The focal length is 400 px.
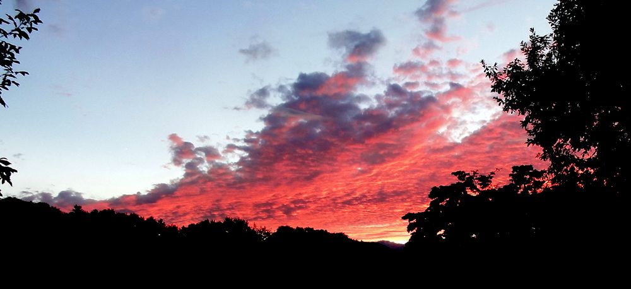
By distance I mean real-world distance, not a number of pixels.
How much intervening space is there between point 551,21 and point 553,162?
738cm

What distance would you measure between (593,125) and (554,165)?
9.42ft

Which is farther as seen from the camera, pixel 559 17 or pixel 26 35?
pixel 559 17

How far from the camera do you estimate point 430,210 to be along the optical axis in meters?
20.1

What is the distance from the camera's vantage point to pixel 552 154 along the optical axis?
2150 centimetres

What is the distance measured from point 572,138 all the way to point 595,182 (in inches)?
104

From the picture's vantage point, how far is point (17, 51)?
352 inches

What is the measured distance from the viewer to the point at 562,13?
66.5ft

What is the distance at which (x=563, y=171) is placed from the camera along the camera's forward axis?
21.5m

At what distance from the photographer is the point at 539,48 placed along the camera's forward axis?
2153 centimetres

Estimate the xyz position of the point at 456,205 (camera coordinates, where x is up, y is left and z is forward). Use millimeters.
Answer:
(-3020, -6994, 20031)

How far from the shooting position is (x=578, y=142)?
20.0 metres

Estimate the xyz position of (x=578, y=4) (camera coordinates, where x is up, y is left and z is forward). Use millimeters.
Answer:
(6747, -12687, 19500)

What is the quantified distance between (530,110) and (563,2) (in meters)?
5.49

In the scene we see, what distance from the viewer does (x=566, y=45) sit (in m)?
20.0

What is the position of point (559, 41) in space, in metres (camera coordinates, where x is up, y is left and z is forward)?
(5.25, -12.41, 20.56)

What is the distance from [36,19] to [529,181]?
21.5 metres

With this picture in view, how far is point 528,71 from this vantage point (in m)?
21.2

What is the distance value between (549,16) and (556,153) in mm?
7134
